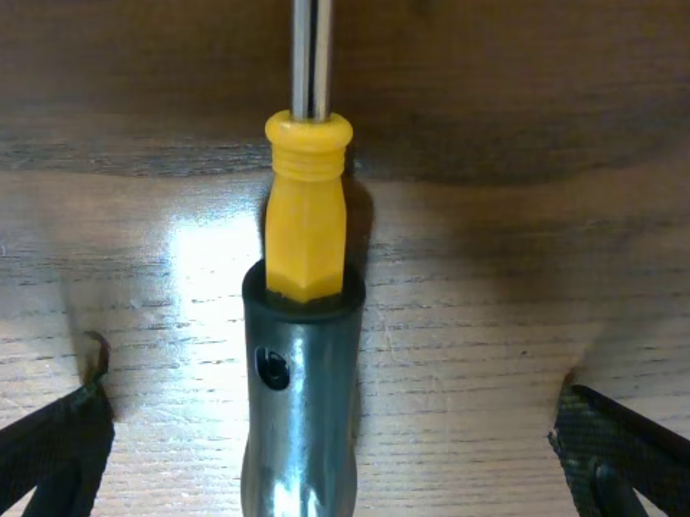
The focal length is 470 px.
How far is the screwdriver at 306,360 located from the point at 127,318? 1.5in.
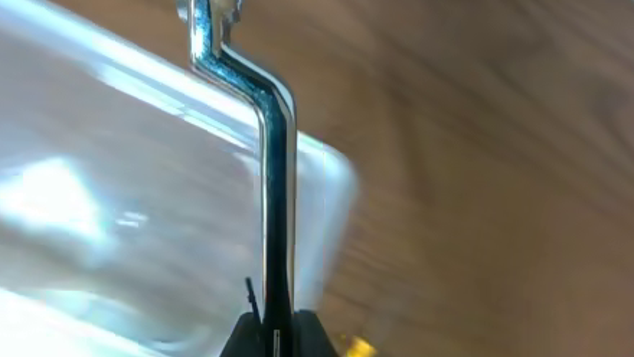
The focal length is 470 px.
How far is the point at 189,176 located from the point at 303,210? 3.2in.
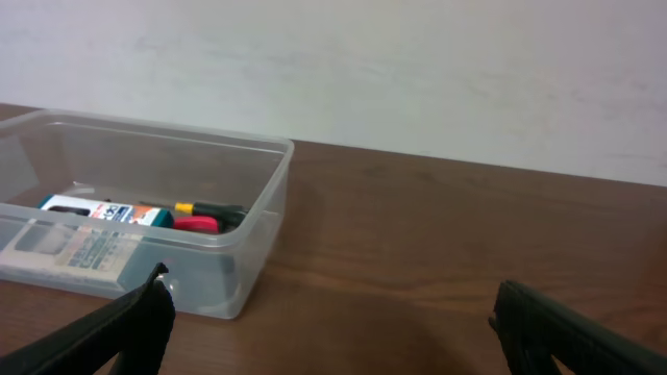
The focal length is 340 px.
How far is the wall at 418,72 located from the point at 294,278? 15.4in.
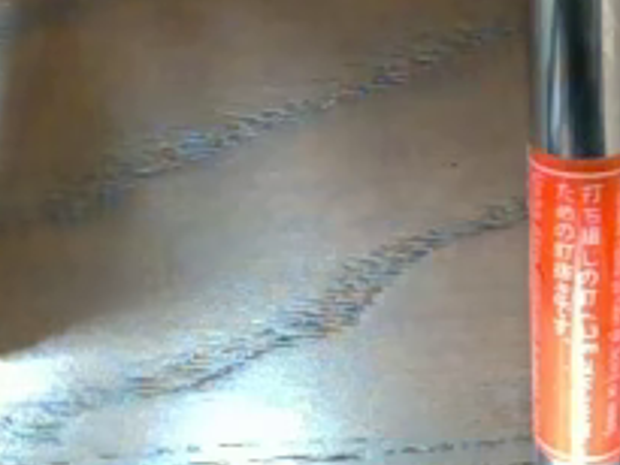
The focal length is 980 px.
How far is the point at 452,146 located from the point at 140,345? 1.7in.
